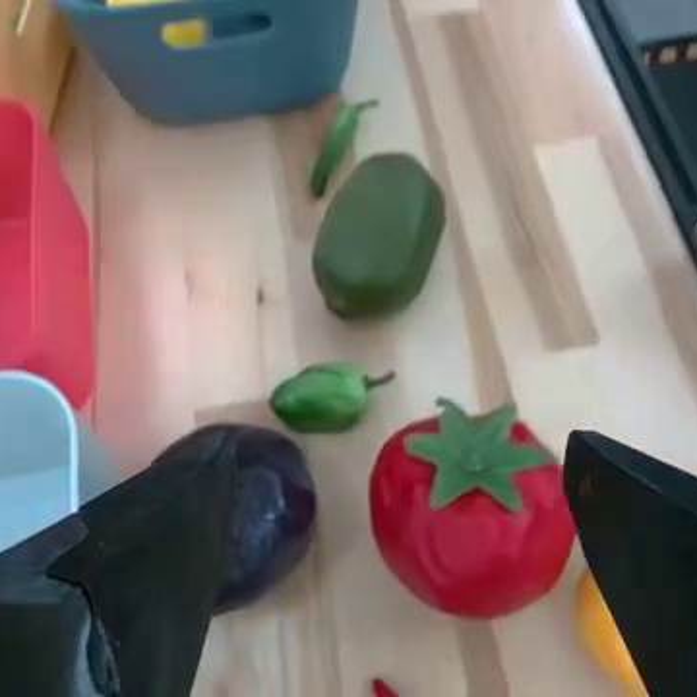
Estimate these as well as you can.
(1) Spin the picture a full turn in its own plane. Which side of the small green pepper at (328, 395) is the red tomato at (469, 508) on then, right or left?
a) left
b) right
Solution: b) right
(2) To make space for a caption beside the green chili at (337, 146), away from the red tomato at (469, 508), should the image be padded on the right or left edge?
a) left
b) right
Solution: a) left
(3) If this were one lens of a stereo pair, which would show the smaller disparity between left and right images: the green chili at (337, 146) or the red tomato at (469, 508)?
a) the red tomato
b) the green chili
Solution: b) the green chili
(4) If the green chili at (337, 146) were picked up and set down right beside the red tomato at (469, 508), would it have moved mostly away from the camera or toward the camera?
a) toward the camera
b) away from the camera
Solution: a) toward the camera
